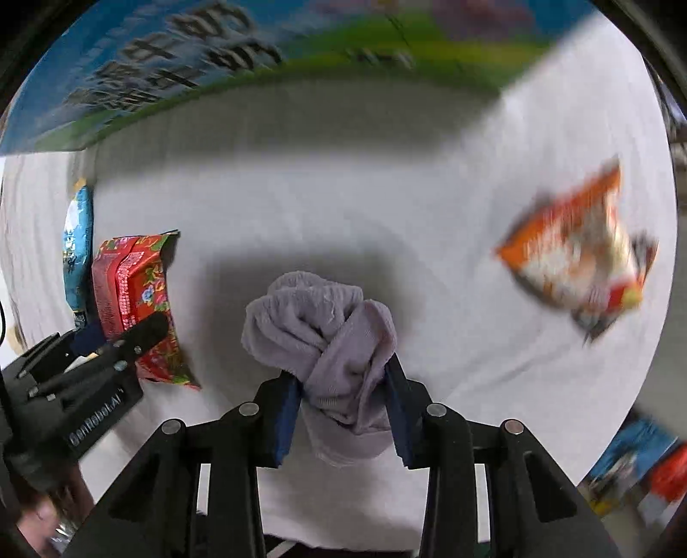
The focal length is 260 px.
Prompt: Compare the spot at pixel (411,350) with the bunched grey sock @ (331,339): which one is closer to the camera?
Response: The bunched grey sock @ (331,339)

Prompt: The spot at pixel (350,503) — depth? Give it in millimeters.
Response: Around 174 mm

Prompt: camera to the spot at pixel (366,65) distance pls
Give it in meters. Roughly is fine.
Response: Around 0.09 m

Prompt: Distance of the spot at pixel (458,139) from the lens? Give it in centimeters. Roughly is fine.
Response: Around 10 cm

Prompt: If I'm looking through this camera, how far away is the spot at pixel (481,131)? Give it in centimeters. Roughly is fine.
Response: Around 10 cm

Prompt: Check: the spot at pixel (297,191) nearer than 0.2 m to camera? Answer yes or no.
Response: Yes

